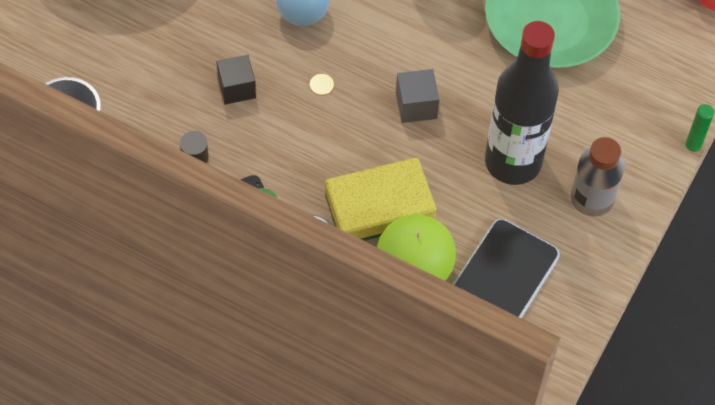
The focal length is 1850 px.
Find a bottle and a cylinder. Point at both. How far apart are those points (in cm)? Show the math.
Bottle: at (598, 177), depth ≈ 181.8 cm
Cylinder: at (700, 127), depth ≈ 187.7 cm
Offset across the image ≈ 12.2 cm
Depth offset = 187.7 − 181.8 = 5.9 cm
Straight-line distance = √(offset across the image² + depth offset²) = √(12.2² + 5.9²) = 13.6 cm
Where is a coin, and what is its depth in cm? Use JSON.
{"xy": [321, 84], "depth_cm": 194.5}
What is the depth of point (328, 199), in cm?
186.7
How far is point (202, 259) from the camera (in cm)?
131.5
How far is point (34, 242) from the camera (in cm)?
145.7
